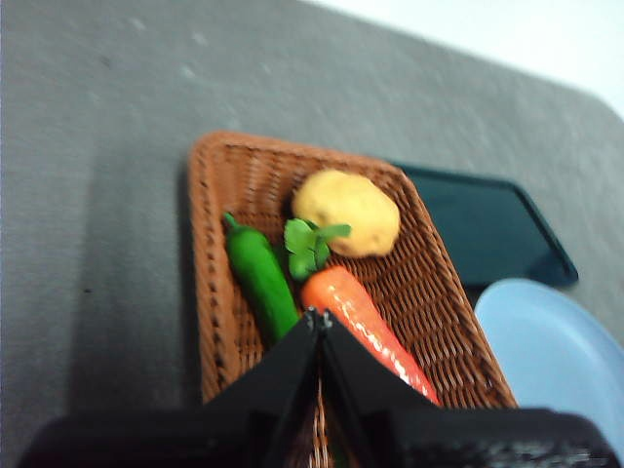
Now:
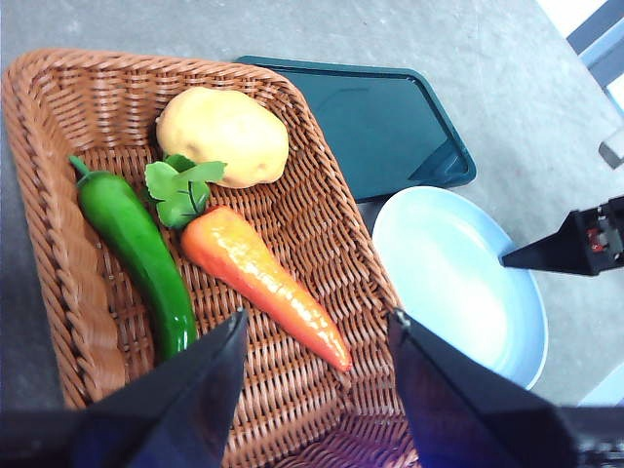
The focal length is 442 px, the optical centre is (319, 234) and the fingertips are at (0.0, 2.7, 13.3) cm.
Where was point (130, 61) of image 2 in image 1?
[279, 146]
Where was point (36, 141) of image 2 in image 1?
[211, 194]
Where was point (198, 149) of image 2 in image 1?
[325, 217]
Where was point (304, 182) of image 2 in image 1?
[410, 259]
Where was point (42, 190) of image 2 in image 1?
[209, 230]
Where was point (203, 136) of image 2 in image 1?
[331, 207]
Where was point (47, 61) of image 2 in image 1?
[222, 139]
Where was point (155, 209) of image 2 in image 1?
[286, 260]
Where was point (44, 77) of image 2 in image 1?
[218, 150]
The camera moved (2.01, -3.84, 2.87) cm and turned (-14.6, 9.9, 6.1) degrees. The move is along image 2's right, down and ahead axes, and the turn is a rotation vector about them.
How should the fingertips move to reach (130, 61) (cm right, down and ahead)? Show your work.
In image 1: (279, 146)
Lens distortion: small
Without the rotation = (279, 146) rotated by (14.6, -9.9, -6.1) degrees = (175, 24)
Shift in x = 175 − 130 = 45 px
Pixels from centre = 175 − 319 = -144 px
Depth = (focal length × move right − pixels from centre × move ahead) ÷ shift = (442 × 2.01 − (-144) × 2.87) ÷ 45 = (888.42 − (-413.28)) ÷ 45 = 1301.7 ÷ 45 = 28.9 cm
Right of the camera = (x − centre x) × depth ÷ focal length = (130 − 319) × 28.9 ÷ 442 = -12.4 cm
Down from the camera = (y − centre y) × depth ÷ focal length = (61 − 234) × 28.9 ÷ 442 = -11.3 cm
Offset = (right, down, depth) − fingertips = (-12.4, -11.3, 28.9) − (0.0, 2.7, 13.3) = (-12.4, -14.0, 15.6) cm
Between the fingers? no
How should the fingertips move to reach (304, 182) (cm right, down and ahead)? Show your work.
In image 1: (410, 259)
Lens distortion: small
Without the rotation = (410, 259) rotated by (14.6, -9.9, -6.1) degrees = (329, 140)
Shift in y = 140 − 182 = -42 px
Pixels from centre = 140 − 234 = -94 px
Depth = (focal length × move down − pixels from centre × move ahead) ÷ shift = (442 × (-3.84) − (-94) × 2.87) ÷ (-42) = (-1697.28 − (-269.78)) ÷ (-42) = -1427.5 ÷ (-42) = 34.0 cm
Right of the camera = (x − centre x) × depth ÷ focal length = (304 − 319) × 34.0 ÷ 442 = -1.2 cm
Down from the camera = (y − centre y) × depth ÷ focal length = (182 − 234) × 34.0 ÷ 442 = -4.0 cm
Offset = (right, down, depth) − fingertips = (-1.2, -4.0, 34.0) − (0.0, 2.7, 13.3) = (-1.2, -6.7, 20.7) cm
Between the fingers? no
